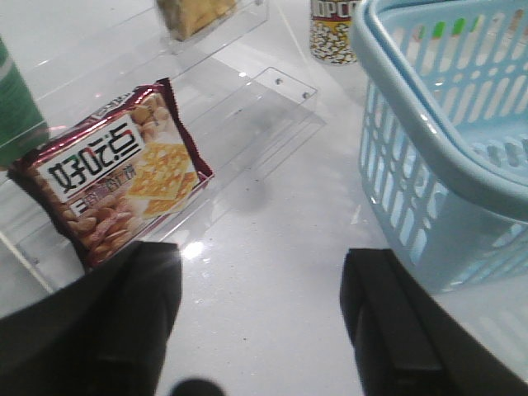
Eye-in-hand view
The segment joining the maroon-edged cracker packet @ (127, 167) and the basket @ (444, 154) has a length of 24.7 cm.
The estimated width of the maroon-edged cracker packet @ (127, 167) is 13.8 cm.
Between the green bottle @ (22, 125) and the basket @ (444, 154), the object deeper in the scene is the green bottle.
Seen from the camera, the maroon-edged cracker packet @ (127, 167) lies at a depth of 34.3 cm.
